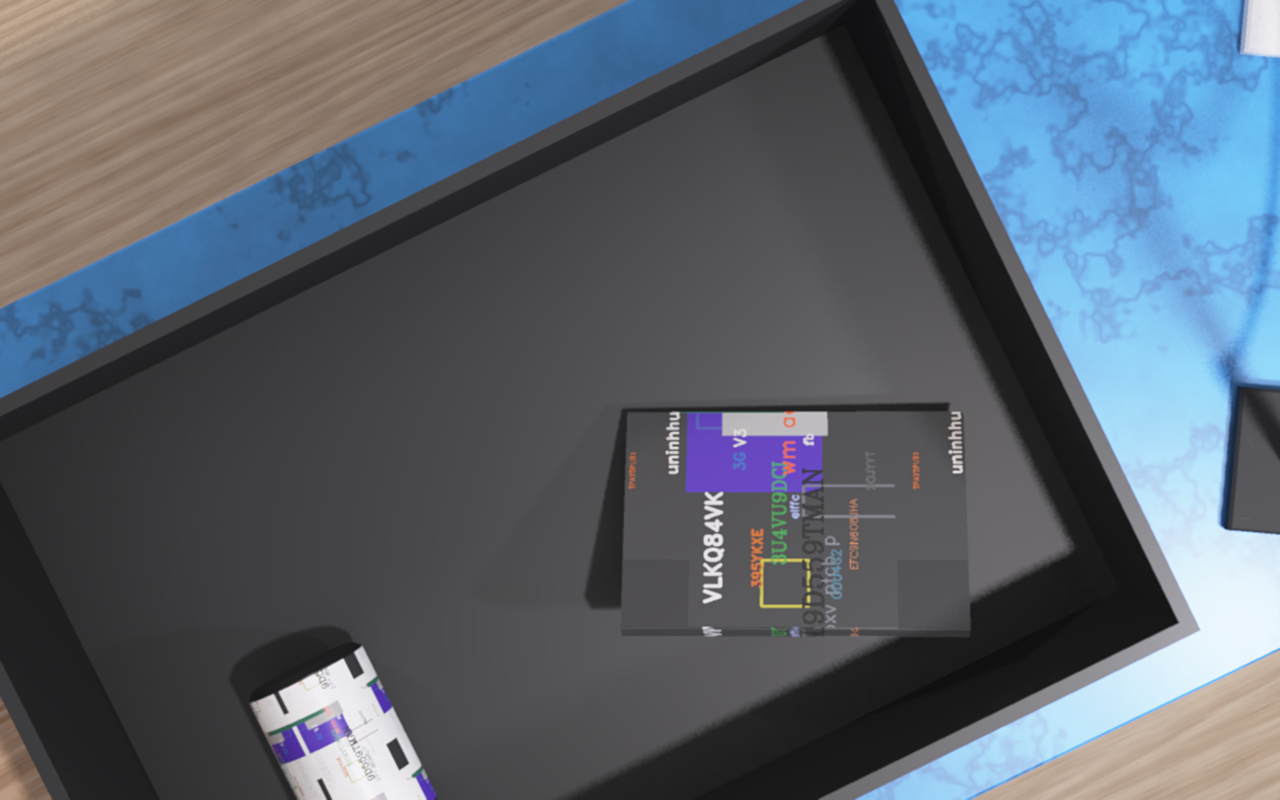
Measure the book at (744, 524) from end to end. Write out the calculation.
Actual size ≈ 20.1 cm
Edges: (624, 524), (966, 524)
Apparent size = 966 - 624 = 342 px
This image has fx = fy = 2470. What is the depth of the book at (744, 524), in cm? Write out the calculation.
Distance = focal length · actual size / apparent size = 2470 · 20.1 / 342 = 145.2 cm
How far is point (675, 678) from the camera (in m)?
1.508
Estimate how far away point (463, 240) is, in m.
1.500
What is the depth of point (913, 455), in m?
1.468
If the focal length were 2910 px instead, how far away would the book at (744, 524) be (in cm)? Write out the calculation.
Distance = focal length · actual size / apparent size = 2910 · 20.1 / 342 = 171.0 cm
